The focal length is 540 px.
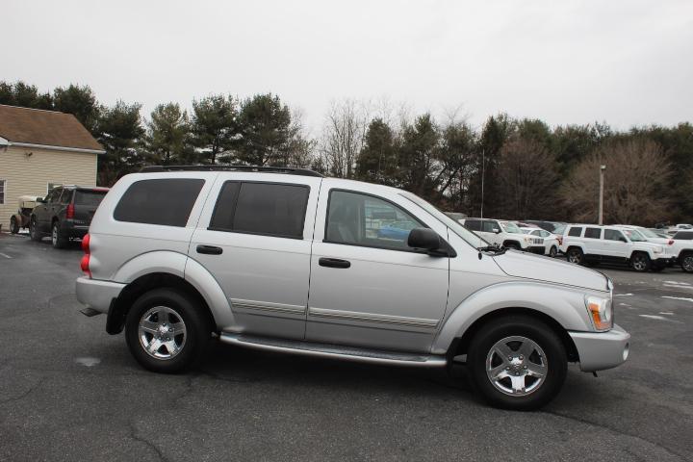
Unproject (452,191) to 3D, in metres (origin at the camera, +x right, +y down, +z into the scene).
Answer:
(11.54, -4.33, 58.69)

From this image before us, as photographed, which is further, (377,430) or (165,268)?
(165,268)

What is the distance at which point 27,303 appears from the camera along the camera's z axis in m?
7.83

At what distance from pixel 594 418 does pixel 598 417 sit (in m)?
0.05

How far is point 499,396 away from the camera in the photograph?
4258 mm

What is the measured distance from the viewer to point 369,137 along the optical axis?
47844mm

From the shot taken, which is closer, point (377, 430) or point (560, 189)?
point (377, 430)

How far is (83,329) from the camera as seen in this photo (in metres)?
6.43

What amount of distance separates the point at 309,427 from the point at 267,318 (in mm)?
1125

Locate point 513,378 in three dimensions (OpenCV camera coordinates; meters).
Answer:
(1.32, 1.17, 4.28)

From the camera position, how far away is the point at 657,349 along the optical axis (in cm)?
675

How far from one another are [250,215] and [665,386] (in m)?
4.26

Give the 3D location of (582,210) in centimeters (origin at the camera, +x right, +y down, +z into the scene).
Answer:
(2101, -184, 4809)

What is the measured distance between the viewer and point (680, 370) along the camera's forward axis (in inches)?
228

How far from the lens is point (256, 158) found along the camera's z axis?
155 feet

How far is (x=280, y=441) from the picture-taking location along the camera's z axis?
354 centimetres

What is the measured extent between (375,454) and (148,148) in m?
54.1

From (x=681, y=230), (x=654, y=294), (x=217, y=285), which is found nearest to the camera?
(x=217, y=285)

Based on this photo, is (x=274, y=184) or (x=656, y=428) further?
(x=274, y=184)

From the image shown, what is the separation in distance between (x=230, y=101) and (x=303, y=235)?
4680 cm

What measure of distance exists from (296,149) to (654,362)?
41241 millimetres

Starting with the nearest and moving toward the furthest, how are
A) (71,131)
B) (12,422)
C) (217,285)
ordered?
1. (12,422)
2. (217,285)
3. (71,131)

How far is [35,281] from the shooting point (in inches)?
388
